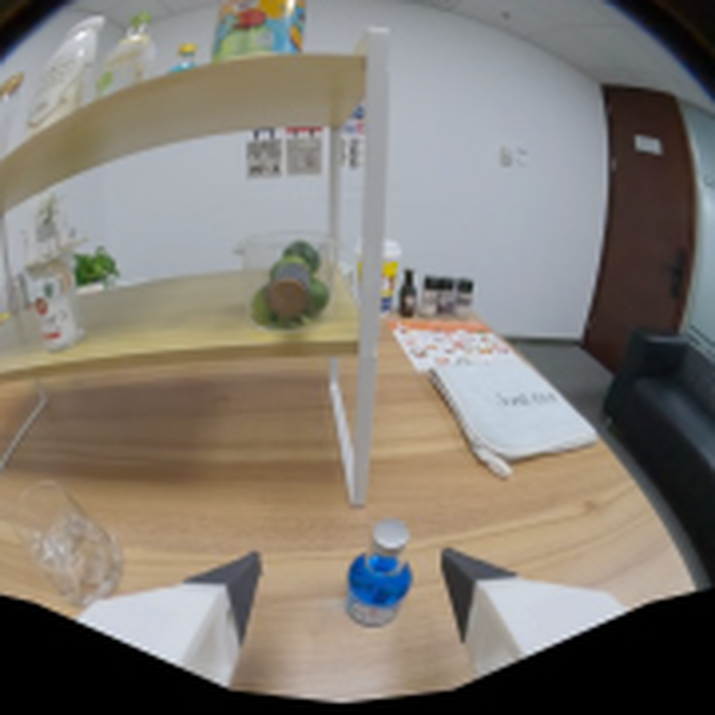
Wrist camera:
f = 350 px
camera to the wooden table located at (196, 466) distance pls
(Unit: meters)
0.311 meters
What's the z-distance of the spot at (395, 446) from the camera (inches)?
14.2 inches
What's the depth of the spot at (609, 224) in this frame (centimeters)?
207.2 centimeters
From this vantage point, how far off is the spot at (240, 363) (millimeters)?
505 millimeters
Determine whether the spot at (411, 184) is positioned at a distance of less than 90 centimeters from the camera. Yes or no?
no
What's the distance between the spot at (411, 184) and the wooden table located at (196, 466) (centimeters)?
197.5 centimeters
